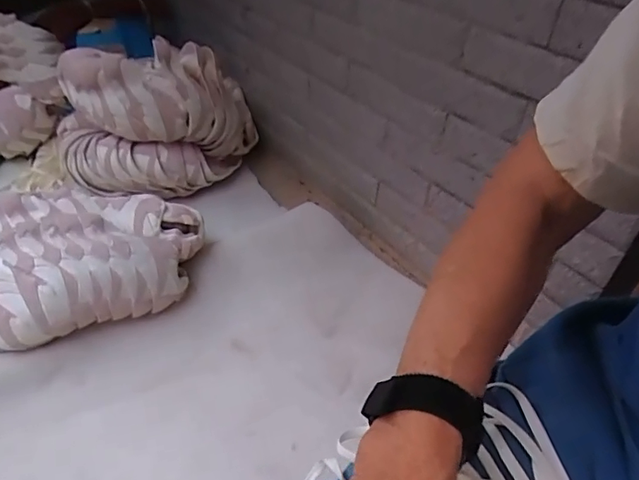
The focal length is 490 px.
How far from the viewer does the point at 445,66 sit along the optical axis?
76.4 centimetres

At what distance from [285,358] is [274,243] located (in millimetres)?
268

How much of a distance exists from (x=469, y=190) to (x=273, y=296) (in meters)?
0.401

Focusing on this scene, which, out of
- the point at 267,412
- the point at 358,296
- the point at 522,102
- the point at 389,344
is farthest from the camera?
the point at 358,296

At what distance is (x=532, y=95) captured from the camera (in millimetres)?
669

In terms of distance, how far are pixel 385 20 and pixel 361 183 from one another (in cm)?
32.6

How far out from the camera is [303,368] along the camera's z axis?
824mm

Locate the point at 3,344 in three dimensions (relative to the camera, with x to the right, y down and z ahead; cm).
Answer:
(-49.2, 16.3, 76.8)

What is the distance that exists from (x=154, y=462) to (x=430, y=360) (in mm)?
568

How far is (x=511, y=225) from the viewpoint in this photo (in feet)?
1.005

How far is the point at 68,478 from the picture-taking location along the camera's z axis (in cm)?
66.6

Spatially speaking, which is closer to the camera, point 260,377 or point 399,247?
point 260,377

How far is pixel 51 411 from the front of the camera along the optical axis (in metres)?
0.727

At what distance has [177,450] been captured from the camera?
70.4 cm

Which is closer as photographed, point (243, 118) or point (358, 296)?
point (358, 296)

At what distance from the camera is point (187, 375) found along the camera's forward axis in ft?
2.620

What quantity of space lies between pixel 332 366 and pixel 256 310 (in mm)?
178

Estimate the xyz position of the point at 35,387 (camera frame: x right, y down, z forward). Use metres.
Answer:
(-0.432, 0.224, 0.749)

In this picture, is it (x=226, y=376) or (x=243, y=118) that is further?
(x=243, y=118)

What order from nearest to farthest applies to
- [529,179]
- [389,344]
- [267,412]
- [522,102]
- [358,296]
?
[529,179] < [522,102] < [267,412] < [389,344] < [358,296]

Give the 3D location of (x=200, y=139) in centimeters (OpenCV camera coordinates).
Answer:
(-27.4, -23.1, 113.3)

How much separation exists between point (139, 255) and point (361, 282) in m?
0.420

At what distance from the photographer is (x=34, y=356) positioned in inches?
30.72
